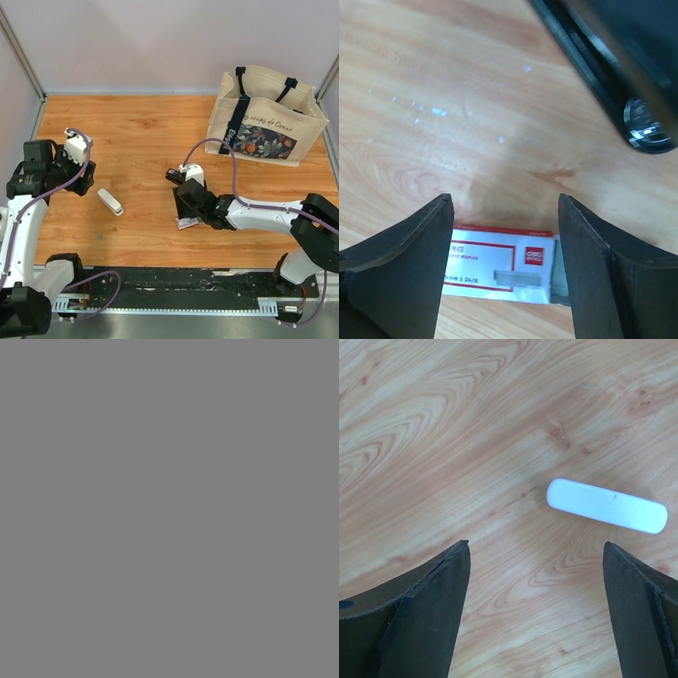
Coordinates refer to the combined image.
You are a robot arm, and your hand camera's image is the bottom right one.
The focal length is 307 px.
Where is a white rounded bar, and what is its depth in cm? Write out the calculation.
Position in the image: (607, 505)
Edges: (547, 491), (666, 521)
Size in pixels = √((666 - 547)² + (521 - 491)²) = 123 px
Actual size ≈ 10.4 cm
Distance = focal length × actual size / size in pixels = 307 × 10.4 / 123 = 26.0 cm
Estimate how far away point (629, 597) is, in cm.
10.6
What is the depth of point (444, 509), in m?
0.319
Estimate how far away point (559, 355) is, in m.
0.301
